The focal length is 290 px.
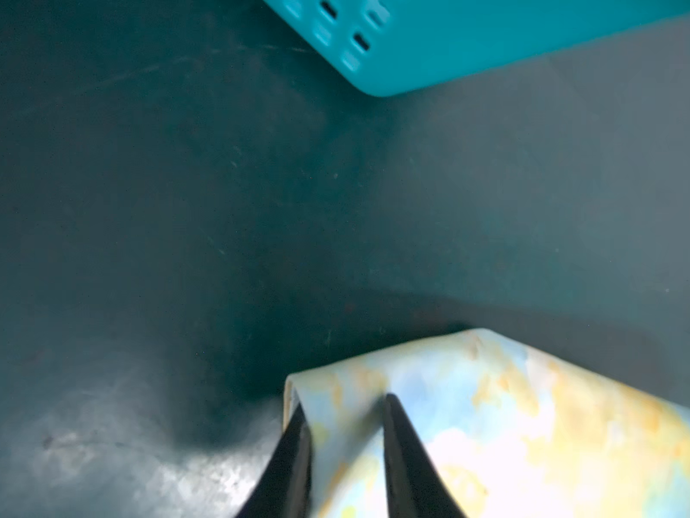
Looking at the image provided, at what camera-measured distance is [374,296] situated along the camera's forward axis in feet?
0.37

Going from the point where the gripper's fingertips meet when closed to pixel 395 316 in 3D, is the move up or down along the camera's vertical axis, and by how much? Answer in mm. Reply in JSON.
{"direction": "up", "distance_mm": 27}

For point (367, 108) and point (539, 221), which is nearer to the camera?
point (367, 108)

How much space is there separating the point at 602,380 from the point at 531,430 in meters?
0.05

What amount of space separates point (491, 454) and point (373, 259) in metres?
0.08

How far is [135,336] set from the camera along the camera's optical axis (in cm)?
9.2

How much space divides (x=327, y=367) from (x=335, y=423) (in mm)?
16

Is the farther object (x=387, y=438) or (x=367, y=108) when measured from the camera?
(x=367, y=108)

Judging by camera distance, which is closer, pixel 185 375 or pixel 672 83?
pixel 185 375

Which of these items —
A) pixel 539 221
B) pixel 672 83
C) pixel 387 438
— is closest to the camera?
pixel 387 438

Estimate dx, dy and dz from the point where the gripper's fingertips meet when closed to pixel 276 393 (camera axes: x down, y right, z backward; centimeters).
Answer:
(-0.4, -2.5, -0.9)

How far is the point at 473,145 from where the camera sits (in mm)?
124

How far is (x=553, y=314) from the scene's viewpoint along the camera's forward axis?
0.14 m

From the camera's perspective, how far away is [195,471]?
0.320 feet

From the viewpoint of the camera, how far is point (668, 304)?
16.4 cm

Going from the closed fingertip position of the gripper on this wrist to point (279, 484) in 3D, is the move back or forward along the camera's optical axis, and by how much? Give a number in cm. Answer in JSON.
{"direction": "back", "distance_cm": 3.3}

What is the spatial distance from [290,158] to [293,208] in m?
0.02

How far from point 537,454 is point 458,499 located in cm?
3.5

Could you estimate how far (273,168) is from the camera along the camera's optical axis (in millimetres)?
101

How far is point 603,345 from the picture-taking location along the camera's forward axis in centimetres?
15.1

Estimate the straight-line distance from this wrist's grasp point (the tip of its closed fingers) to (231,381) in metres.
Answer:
0.04

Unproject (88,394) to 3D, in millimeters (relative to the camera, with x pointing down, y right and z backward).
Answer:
(38, -77, -89)

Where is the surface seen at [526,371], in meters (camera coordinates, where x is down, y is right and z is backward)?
(0.040, 0.070, -0.111)

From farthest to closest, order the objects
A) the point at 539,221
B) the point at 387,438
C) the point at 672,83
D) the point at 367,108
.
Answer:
the point at 672,83, the point at 539,221, the point at 367,108, the point at 387,438

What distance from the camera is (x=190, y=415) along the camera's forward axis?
3.83 inches

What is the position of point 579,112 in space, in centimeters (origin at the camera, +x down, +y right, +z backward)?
(-6.9, 11.7, -14.1)

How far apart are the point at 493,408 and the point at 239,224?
0.352 feet
